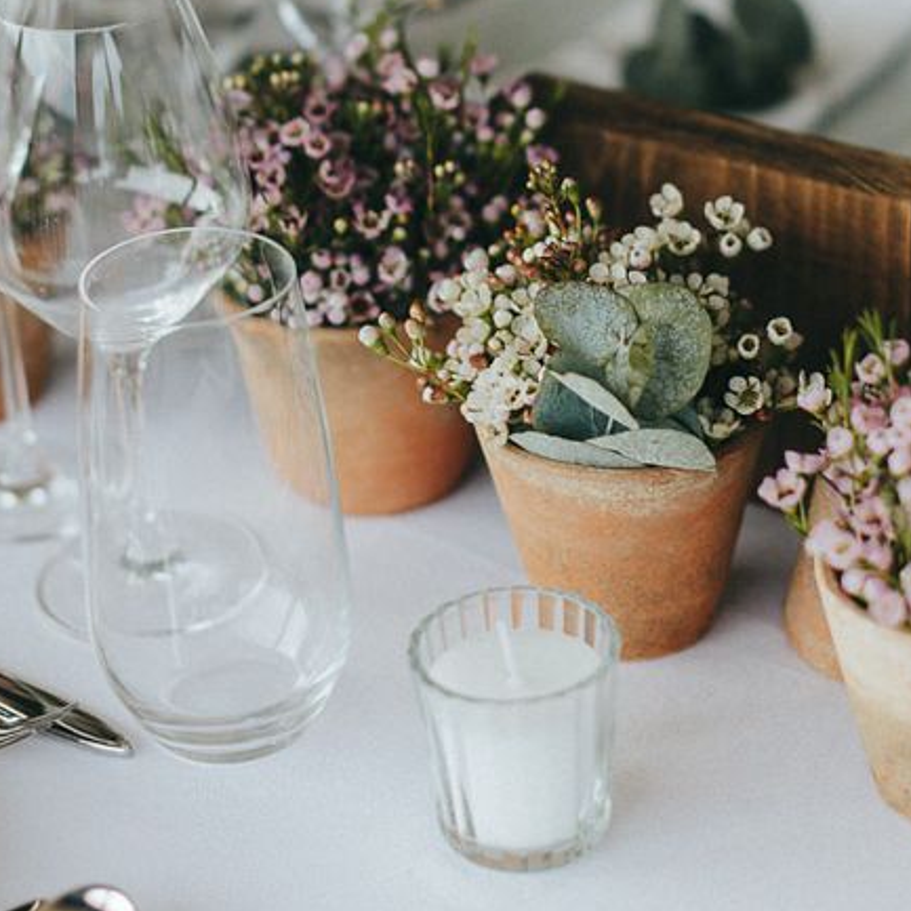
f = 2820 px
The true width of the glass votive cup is 0.04 meters.
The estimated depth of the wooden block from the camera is 0.76 meters.
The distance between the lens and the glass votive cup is 0.66 meters.
